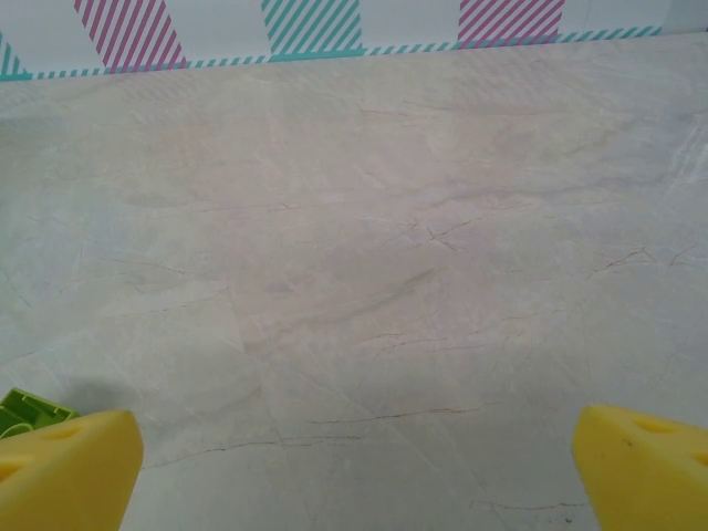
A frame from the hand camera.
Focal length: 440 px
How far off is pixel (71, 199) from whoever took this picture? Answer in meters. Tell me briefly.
About 0.279 meters from the camera.

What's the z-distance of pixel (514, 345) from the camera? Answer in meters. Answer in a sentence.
Pixel (514, 345) sits about 0.181 meters away.

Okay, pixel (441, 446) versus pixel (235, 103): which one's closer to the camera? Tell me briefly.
Pixel (441, 446), it seems.

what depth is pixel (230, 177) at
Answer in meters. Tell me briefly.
Looks like 0.277 meters.

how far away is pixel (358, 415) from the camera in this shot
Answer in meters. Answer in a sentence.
The depth is 0.168 meters.

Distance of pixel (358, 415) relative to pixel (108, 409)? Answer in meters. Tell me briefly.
About 0.104 meters apart.

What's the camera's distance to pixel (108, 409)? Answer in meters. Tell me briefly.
Maybe 0.179 meters.

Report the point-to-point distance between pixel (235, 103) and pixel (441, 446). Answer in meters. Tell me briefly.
Just about 0.295 meters.

